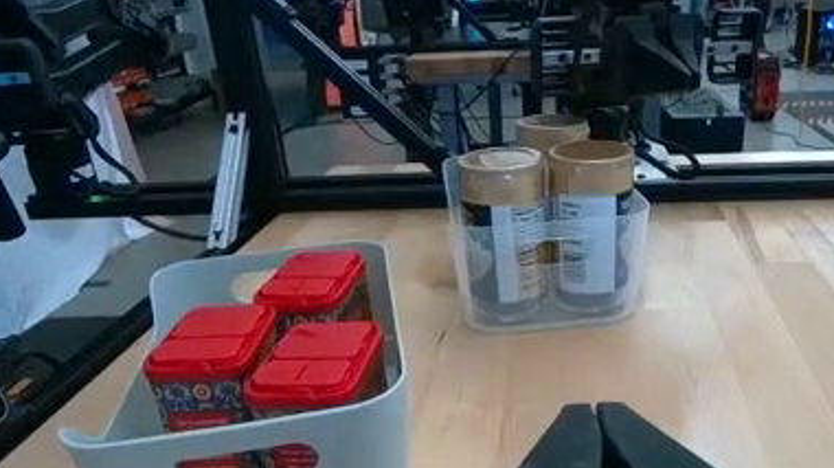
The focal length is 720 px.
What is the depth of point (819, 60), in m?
4.81
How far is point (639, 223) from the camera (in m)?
0.49
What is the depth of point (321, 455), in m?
0.29
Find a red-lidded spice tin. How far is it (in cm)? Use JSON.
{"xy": [312, 291], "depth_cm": 37.8}
